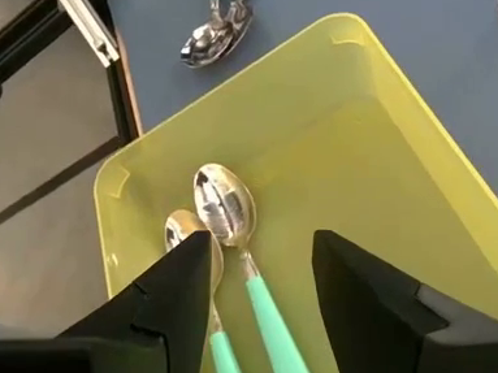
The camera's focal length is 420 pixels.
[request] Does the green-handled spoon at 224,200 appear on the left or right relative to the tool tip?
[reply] Left.
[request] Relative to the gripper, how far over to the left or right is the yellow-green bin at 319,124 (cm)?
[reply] Right: 4.5 centimetres.
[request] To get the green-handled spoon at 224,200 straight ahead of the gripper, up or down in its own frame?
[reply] Down.
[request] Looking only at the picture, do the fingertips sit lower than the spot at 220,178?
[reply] Yes.
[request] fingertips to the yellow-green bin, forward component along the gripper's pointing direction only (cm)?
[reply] 17.6 centimetres.
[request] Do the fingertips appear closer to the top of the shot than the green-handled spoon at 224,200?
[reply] No.
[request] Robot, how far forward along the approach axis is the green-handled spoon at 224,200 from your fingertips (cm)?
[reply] 14.2 centimetres.
